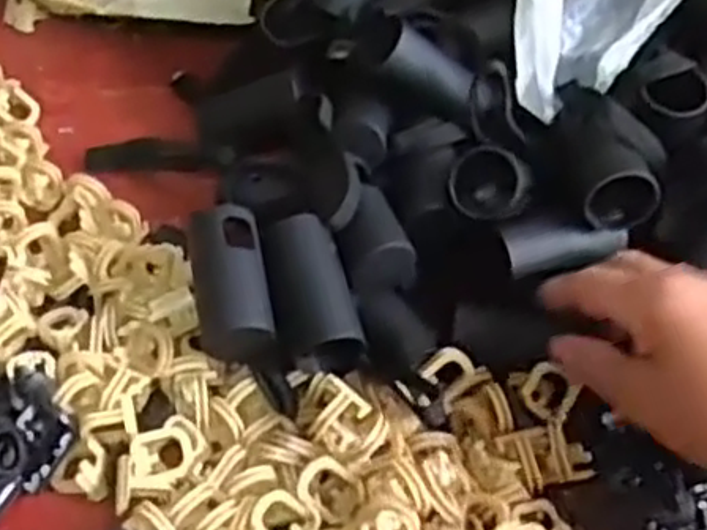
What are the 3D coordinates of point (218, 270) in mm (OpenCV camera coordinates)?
(-57, 2, 401)

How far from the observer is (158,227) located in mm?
489

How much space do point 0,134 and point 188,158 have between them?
3.87 inches

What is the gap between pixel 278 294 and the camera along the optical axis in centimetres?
40.9

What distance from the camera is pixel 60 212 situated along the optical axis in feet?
1.550

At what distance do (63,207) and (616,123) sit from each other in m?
0.260

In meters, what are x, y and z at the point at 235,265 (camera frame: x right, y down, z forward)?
(-0.050, 0.000, 0.406)

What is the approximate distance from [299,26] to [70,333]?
195 mm

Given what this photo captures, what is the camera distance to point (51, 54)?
54.8 cm

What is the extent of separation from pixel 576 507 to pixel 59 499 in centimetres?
20.9

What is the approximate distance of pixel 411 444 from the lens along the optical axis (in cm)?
41.0

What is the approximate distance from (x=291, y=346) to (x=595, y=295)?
0.126 meters

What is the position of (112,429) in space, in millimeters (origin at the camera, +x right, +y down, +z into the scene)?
(-101, 69, 399)

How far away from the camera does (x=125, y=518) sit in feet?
1.247

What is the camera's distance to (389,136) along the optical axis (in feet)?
1.504

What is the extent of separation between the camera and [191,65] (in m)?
0.555

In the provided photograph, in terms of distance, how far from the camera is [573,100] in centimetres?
46.5
